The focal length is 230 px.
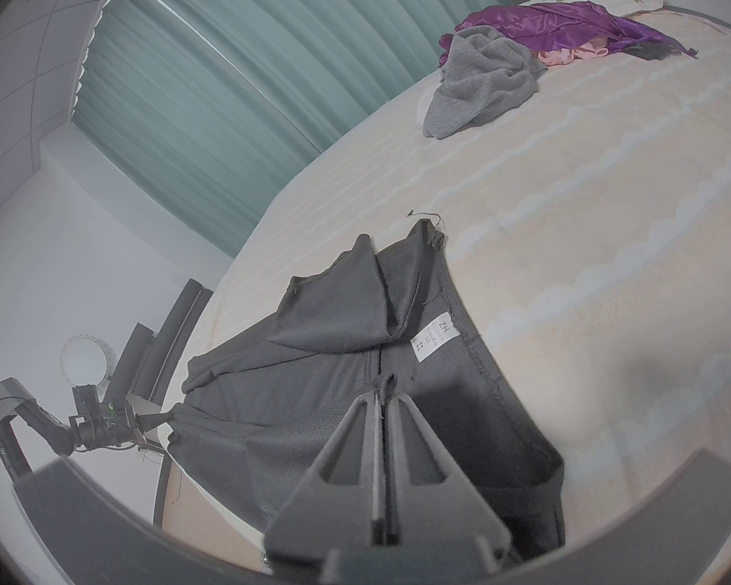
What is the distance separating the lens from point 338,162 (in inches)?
26.06

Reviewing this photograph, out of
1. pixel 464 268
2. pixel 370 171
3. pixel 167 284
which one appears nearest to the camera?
pixel 464 268

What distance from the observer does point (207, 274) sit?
2.254 m

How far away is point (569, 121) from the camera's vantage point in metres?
0.144

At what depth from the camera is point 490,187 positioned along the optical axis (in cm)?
17.9

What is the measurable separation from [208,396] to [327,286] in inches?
11.47

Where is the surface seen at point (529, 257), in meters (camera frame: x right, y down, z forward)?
(0.104, -0.021, 0.126)

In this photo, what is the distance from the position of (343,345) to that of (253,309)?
0.966 feet

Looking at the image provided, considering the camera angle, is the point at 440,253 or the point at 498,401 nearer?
the point at 498,401

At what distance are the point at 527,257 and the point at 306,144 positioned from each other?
171.4 cm

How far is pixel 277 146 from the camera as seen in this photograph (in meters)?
1.445

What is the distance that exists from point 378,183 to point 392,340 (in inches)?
11.22

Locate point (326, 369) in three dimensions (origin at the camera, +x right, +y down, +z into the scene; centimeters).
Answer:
(-3.3, 6.5, 19.2)

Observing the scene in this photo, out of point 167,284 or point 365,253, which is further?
point 167,284

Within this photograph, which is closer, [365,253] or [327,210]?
[365,253]

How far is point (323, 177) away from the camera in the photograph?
653 millimetres

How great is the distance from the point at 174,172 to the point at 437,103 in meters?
2.395

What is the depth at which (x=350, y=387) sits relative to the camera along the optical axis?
0.163 metres

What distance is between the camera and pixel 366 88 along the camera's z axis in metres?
1.094

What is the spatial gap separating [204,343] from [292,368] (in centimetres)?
48.0

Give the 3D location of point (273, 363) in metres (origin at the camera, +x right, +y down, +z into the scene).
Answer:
(-0.106, 0.082, 0.254)

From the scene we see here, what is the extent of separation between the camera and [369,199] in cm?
33.5

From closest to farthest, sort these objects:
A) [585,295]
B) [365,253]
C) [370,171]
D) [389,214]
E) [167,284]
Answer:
[585,295]
[365,253]
[389,214]
[370,171]
[167,284]
